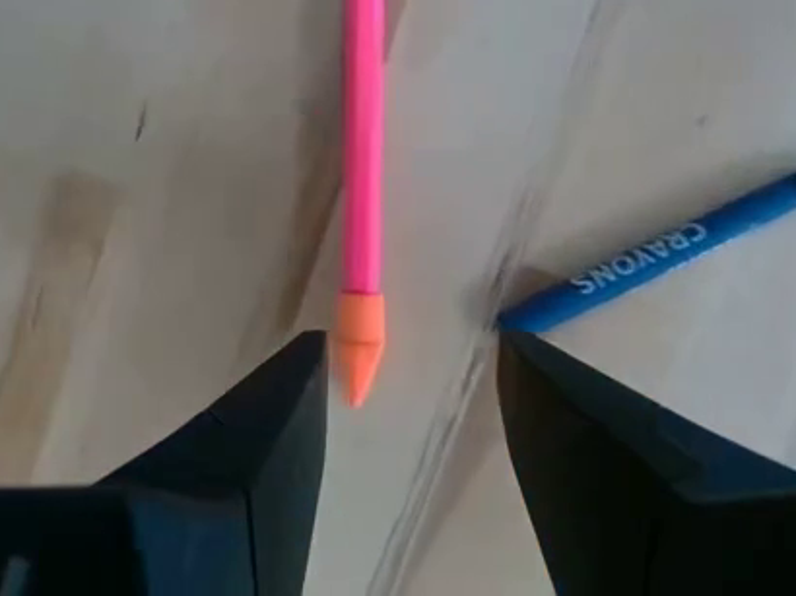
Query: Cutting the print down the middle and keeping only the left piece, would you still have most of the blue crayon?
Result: No.
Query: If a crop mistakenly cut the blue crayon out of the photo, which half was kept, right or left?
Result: Left.
